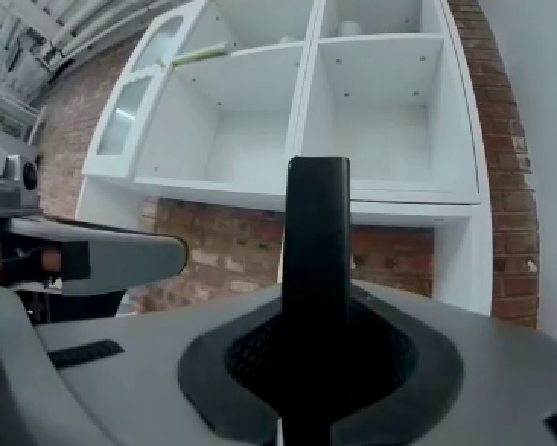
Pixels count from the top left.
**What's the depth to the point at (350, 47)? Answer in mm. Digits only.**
352

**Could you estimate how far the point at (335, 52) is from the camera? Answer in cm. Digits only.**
37.5

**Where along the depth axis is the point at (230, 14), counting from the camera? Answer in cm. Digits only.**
59.5

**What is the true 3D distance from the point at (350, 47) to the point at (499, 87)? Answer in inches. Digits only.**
23.5

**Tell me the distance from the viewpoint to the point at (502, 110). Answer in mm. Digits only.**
441

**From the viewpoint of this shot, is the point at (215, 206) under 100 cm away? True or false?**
true

